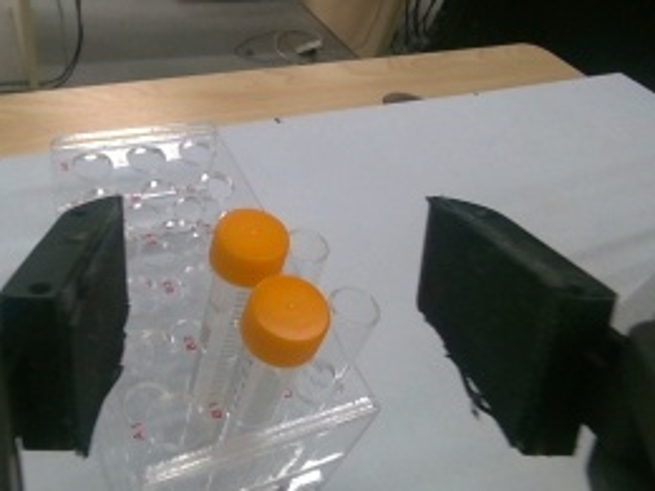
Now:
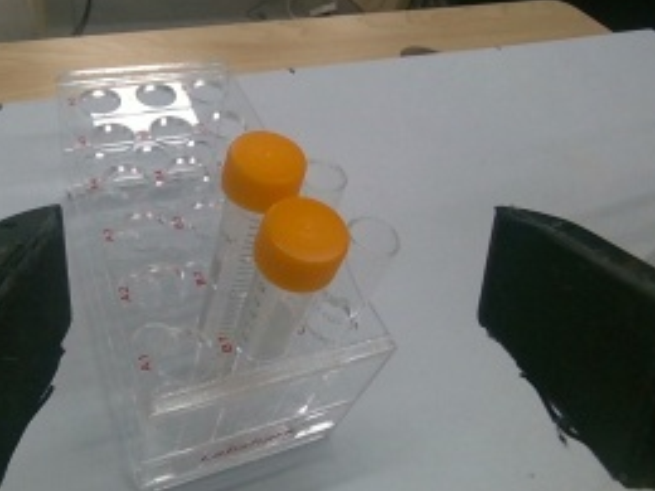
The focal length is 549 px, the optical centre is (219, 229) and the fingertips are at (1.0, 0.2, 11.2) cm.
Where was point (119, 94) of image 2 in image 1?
[110, 157]
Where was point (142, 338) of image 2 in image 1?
[135, 398]
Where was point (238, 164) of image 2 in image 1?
[225, 243]
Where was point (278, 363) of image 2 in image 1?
[267, 429]
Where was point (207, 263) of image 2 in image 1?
[197, 328]
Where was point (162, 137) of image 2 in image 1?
[153, 194]
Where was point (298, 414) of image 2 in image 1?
[288, 473]
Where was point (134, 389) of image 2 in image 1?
[127, 448]
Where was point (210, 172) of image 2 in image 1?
[199, 230]
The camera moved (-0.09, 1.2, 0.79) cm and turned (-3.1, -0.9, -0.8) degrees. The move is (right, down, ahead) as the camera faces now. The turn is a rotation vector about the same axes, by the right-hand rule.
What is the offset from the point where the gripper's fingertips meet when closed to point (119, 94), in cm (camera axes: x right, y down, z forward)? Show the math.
Same point in image 1: (110, 157)
Lens distortion: small
With the camera's turn undone = (110, 157) rotated by (3.1, 0.9, 0.8) degrees = (119, 125)
Parallax in y = 125 - 94 = 31 px
Pixels from centre = 125 - 229 = -104 px
Depth = (focal length · move down - pixels from centre · move ahead) / parallax = (549 · 1.2 - (-104) · 0.79) / 31 = (658.8 - (-82.16)) / 31 = 740.96 / 31 = 23.9 cm
Right of the camera = (x - centre x) · depth / focal length = (119 - 219) · 23.9 / 549 = -4.4 cm
Down from the camera = (y - centre y) · depth / focal length = (94 - 229) · 23.9 / 549 = -5.9 cm
Offset = (right, down, depth) - fingertips = (-4.4, -5.9, 23.9) - (1.0, 0.2, 11.2) = (-5.4, -6.1, 12.7) cm
Between the fingers? no
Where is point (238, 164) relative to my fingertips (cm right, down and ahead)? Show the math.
Same point in image 1: (225, 243)
Lens distortion: small
With the camera's turn undone = (225, 243) rotated by (3.1, 0.9, 0.8) degrees = (234, 213)
Parallax in y = 213 - 164 = 49 px
Pixels from centre = 213 - 229 = -16 px
Depth = (focal length · move down - pixels from centre · move ahead) / parallax = (549 · 1.2 - (-16) · 0.79) / 49 = (658.8 - (-12.64)) / 49 = 671.44 / 49 = 13.7 cm
Right of the camera = (x - centre x) · depth / focal length = (238 - 219) · 13.7 / 549 = 0.5 cm
Down from the camera = (y - centre y) · depth / focal length = (164 - 229) · 13.7 / 549 = -1.6 cm
Offset = (right, down, depth) - fingertips = (0.5, -1.6, 13.7) - (1.0, 0.2, 11.2) = (-0.5, -1.8, 2.5) cm
Between the fingers? no
